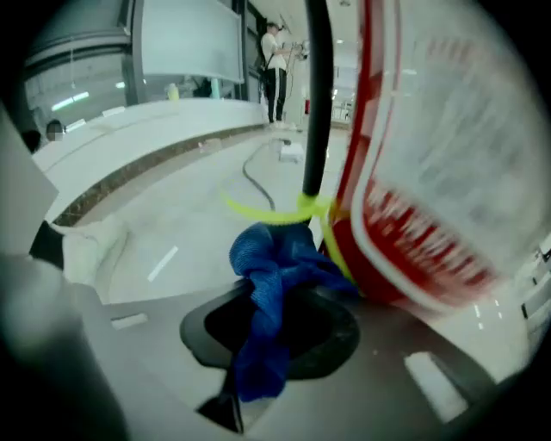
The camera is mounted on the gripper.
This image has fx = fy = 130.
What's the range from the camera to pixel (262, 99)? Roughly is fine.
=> 172 cm.
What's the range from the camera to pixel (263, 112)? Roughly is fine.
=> 165 cm.
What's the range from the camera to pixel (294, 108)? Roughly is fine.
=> 212 cm.
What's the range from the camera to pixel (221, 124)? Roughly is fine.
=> 102 cm.
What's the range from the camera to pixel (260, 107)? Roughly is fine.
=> 155 cm.
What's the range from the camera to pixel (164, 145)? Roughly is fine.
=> 61 cm.
